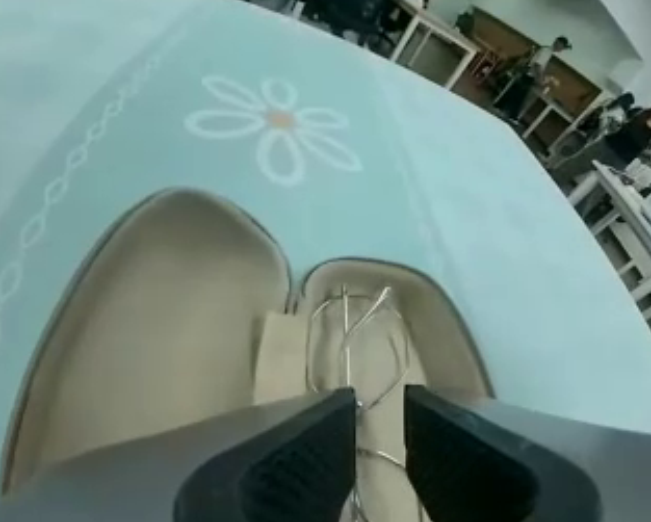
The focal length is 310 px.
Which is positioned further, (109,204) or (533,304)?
(533,304)

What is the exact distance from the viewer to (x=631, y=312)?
0.348m

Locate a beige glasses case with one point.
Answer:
(138, 335)

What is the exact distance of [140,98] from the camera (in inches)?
8.22

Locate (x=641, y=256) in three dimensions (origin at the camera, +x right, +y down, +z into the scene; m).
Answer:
(3.897, 0.016, 2.767)

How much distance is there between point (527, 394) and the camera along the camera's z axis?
19.0 cm

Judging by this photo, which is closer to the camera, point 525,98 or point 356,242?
point 356,242

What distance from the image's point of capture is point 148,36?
0.862 feet

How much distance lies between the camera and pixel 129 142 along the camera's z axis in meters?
0.183

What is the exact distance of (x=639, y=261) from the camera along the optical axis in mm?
2777

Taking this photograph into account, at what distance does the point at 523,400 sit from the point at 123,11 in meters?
0.545

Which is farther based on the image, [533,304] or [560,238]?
[560,238]

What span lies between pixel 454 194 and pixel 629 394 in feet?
0.986

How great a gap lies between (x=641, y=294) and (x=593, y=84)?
4.356 meters

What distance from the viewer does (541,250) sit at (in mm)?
327

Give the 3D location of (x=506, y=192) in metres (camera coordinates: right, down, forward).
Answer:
(0.248, -0.094, 0.381)

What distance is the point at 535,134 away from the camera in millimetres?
4294

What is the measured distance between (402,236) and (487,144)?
14.62 inches
